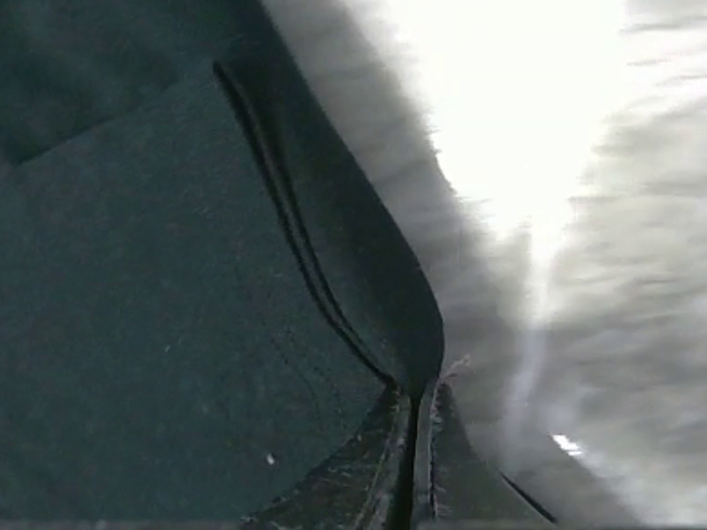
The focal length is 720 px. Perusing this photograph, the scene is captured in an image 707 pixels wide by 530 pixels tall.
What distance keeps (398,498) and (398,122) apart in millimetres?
86

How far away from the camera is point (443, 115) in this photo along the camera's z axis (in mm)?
147

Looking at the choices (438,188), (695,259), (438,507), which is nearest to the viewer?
(438,507)

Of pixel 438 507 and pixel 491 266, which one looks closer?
pixel 438 507

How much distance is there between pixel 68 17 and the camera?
0.18 m

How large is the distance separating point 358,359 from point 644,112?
0.08m

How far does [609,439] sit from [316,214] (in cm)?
7.9

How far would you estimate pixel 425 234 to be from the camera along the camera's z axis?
154mm

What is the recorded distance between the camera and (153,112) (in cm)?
17.3

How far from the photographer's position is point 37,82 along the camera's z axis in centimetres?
18.8

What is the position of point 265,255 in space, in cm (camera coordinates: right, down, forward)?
(-2.0, -0.2, 16.8)

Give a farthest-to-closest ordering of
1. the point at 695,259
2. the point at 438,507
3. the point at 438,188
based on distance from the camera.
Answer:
the point at 438,188 → the point at 695,259 → the point at 438,507

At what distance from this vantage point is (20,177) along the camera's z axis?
0.645ft

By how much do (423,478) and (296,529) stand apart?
0.02m

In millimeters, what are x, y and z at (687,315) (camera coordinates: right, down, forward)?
(64, 10, 131)

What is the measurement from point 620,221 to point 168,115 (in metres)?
0.10

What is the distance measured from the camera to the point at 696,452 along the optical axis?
13.5 cm

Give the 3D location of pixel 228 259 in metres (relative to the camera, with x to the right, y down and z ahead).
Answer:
(-0.029, -0.001, 0.173)

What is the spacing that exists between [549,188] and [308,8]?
0.06 m

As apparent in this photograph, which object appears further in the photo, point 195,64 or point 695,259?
point 195,64

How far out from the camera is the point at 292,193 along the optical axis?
0.16 meters

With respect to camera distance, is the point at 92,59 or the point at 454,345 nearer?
the point at 454,345

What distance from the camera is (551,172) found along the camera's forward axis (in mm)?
138
